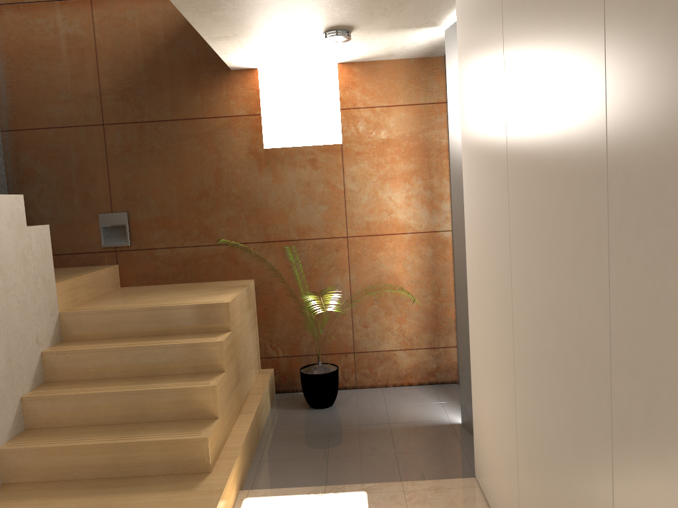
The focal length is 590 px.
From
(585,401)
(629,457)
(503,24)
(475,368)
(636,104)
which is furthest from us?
(475,368)

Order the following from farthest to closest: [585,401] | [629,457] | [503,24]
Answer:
[503,24], [585,401], [629,457]

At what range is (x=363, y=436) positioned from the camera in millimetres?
3740

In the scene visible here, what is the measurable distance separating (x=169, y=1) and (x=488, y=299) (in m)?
3.39

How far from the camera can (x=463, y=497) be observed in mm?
2860

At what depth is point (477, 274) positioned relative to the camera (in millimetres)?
2703

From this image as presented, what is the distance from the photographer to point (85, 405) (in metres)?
3.14

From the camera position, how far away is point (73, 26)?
14.5ft

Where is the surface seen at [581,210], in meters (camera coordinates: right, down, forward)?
(0.61, -0.11, 1.47)

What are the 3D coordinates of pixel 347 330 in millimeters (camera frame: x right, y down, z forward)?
(65, 601, 4613)

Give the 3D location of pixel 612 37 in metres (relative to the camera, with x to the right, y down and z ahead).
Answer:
(0.58, -0.46, 1.25)

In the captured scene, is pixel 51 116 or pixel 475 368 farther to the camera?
pixel 51 116

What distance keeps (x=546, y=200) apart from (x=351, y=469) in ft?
7.07

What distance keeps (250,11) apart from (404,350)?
2.73 meters

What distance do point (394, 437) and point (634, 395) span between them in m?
2.60

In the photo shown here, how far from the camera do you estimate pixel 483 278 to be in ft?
8.49

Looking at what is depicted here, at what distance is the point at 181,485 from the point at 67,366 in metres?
1.10

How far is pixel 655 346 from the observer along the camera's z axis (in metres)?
1.15

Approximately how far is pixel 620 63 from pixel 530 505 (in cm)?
156

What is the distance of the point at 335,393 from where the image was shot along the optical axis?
4.28 metres

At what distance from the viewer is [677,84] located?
1025 millimetres

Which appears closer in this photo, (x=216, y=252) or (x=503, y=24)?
(x=503, y=24)

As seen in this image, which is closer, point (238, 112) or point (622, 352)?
point (622, 352)
